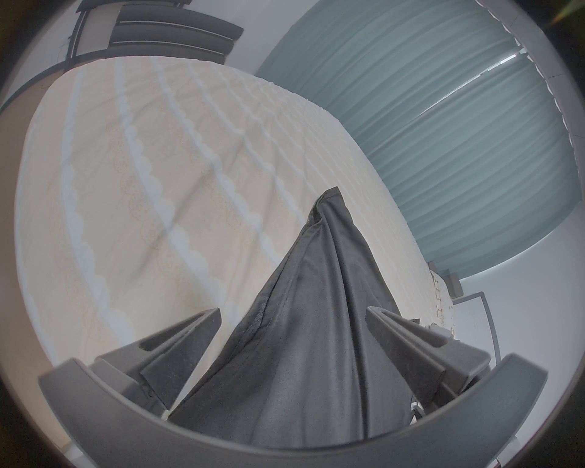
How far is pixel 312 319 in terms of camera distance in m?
0.161

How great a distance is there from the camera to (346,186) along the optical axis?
40.7 centimetres

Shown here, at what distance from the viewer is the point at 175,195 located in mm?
124

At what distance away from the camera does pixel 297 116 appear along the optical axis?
0.427 metres

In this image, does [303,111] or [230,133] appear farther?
[303,111]

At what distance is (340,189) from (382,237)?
0.209 m

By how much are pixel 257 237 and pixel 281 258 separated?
0.118ft

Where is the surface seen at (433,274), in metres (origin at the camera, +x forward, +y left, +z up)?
(1.072, -1.250, -0.363)

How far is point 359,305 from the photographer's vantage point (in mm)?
210

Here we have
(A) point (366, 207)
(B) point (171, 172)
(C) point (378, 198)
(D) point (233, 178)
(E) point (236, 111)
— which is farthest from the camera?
(C) point (378, 198)

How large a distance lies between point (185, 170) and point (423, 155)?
1.622 meters

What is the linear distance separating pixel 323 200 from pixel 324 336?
20.6 centimetres

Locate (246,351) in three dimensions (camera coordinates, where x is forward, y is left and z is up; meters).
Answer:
(0.108, 0.037, -0.097)

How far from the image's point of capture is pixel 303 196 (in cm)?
25.1

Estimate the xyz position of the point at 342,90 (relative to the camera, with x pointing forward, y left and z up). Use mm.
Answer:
(1108, -467, 1319)

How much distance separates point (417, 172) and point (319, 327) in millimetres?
1556

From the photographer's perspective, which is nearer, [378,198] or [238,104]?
[238,104]

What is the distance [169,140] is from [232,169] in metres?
0.084

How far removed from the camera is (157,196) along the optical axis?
0.368 feet

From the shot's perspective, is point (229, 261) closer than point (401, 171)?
Yes

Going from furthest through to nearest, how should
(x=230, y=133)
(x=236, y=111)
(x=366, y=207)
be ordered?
1. (x=366, y=207)
2. (x=236, y=111)
3. (x=230, y=133)

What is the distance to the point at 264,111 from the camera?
0.300m

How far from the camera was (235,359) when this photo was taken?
0.100 meters
